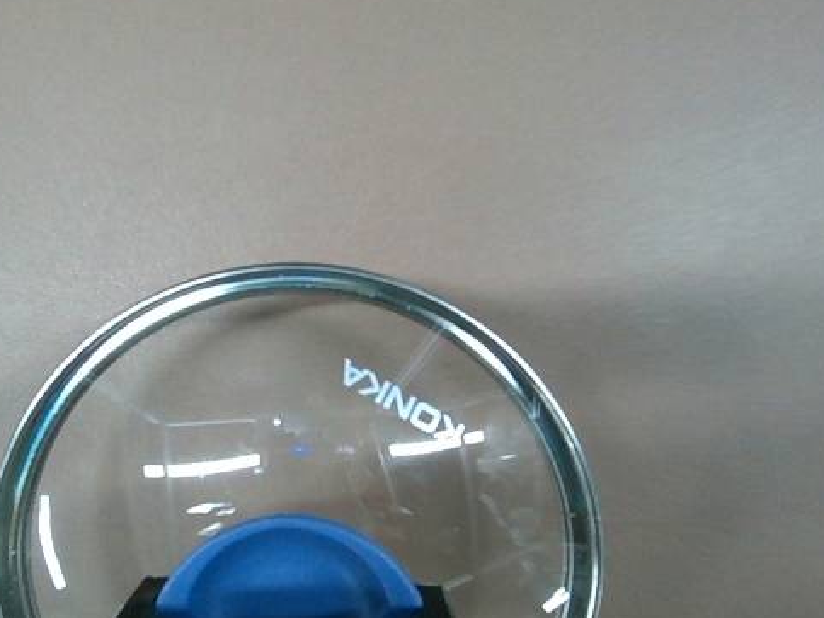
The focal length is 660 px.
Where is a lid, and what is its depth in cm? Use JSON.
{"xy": [312, 390], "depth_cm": 21.7}
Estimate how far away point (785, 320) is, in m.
0.227
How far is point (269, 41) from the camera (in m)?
0.220
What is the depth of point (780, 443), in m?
0.231
